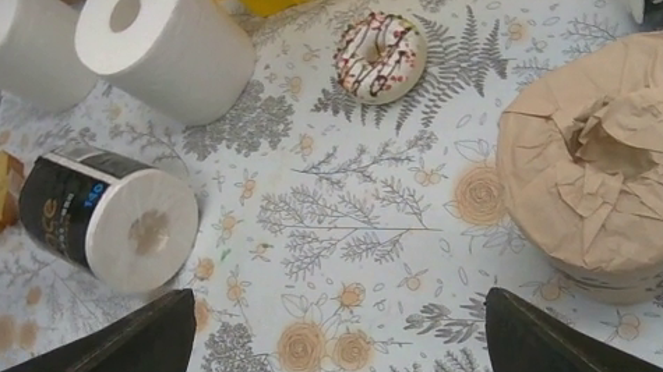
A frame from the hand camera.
(1) Versus the white roll located at <155, 36>, is the tan-wrapped paper towel roll located at <627, 149> closer or farther in camera depth?
1. farther
2. closer
Solution: 2
(2) How far should the tan-wrapped paper towel roll located at <627, 149> move left/right, up/down and forward/back, in the camera's frame, to reach where the carried roll located at <109, 212> is?
1. left by 29.1 cm, down by 2.1 cm and forward by 16.0 cm
2. left by 29.1 cm, up by 2.1 cm and forward by 16.0 cm
3. right by 29.1 cm, up by 2.1 cm and forward by 16.0 cm
4. right by 29.1 cm, down by 2.1 cm and forward by 16.0 cm
Solution: 1
(3) In this wrist-camera shot, is the tan-wrapped paper towel roll located at <627, 149> to the right or the left of the white roll located at <155, 36>?
1. left
2. right
Solution: 2
